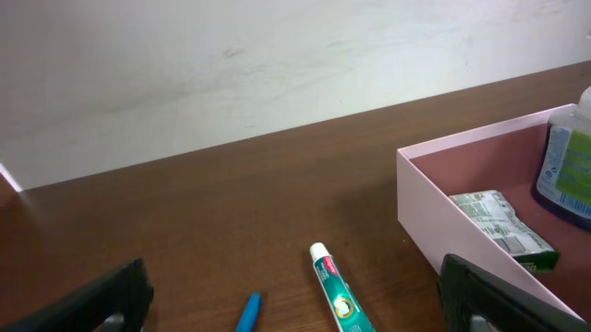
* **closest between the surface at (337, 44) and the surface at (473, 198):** The surface at (473, 198).
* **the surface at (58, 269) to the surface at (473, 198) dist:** 50.1 cm.
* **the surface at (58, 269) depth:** 38.2 cm.
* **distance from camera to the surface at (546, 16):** 56.1 cm.
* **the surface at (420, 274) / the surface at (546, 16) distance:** 59.6 cm.
